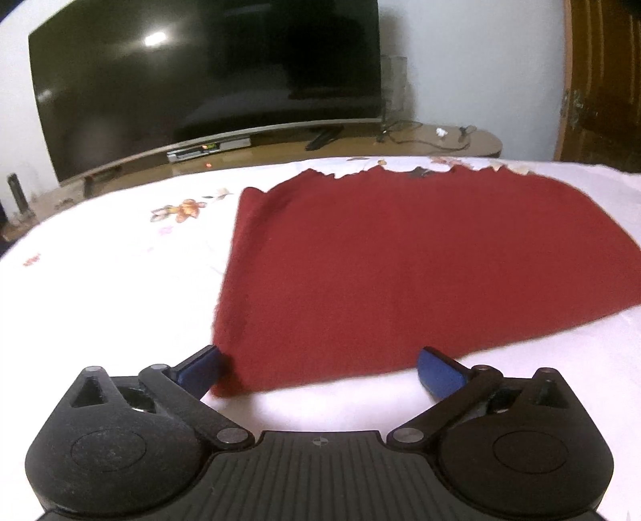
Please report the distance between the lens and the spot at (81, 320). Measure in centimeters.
About 20.9 centimeters.

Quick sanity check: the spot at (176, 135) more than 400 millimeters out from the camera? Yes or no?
Yes.

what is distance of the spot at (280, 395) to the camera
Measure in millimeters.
About 156 millimeters.

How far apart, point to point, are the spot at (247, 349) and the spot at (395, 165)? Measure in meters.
About 0.351 meters.

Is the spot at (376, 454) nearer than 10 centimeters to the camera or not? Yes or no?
Yes.

